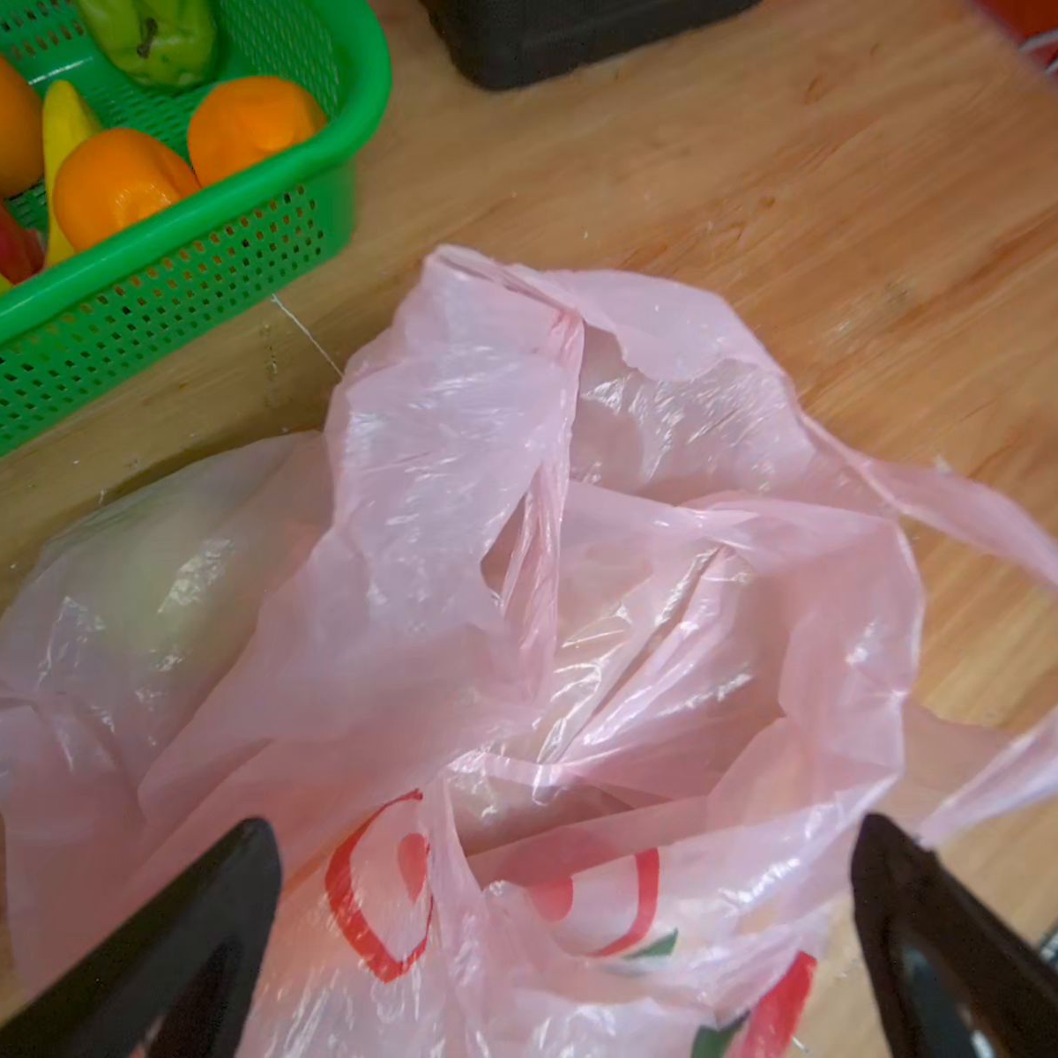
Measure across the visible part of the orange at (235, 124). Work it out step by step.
Real size ≈ 6.2 cm
Edge pixels: (189, 147), (307, 91)
Size in pixels = √((307 - 189)² + (147 - 91)²) = 131 px
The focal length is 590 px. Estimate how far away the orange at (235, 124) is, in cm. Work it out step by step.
Depth = focal length · real size / size in pixels = 590 · 6.2 / 131 = 27.9 cm
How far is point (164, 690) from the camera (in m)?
0.22
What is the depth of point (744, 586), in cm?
29.9
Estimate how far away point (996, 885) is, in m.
0.28
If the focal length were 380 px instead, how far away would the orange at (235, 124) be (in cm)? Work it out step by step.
Depth = focal length · real size / size in pixels = 380 · 6.2 / 131 = 18.0 cm
